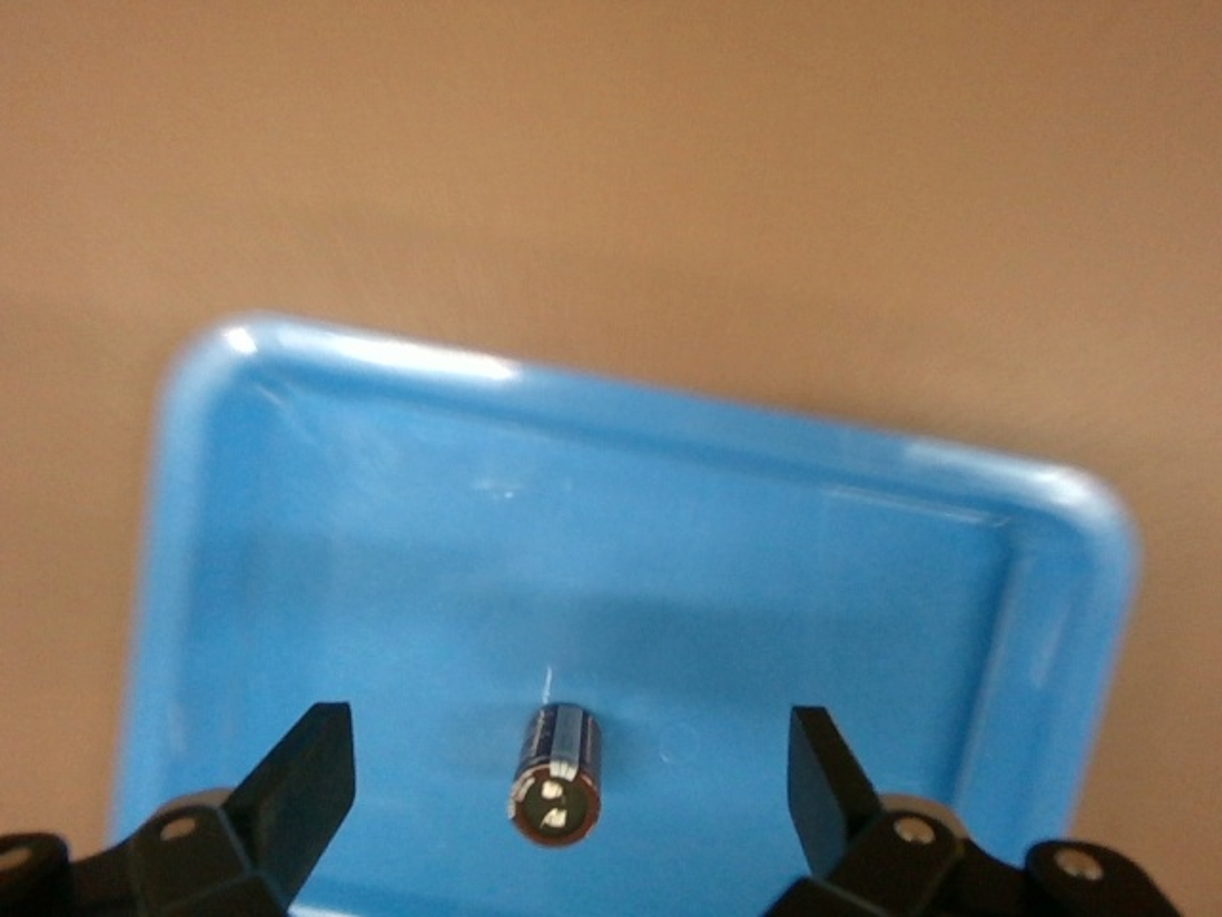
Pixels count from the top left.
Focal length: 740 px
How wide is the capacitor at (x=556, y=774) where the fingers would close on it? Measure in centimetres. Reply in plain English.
It measures about 2.8cm.
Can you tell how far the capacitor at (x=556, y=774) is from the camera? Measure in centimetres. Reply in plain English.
It's about 23.3cm away.
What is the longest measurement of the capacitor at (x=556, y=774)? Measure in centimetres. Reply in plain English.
Estimated 5.0cm.
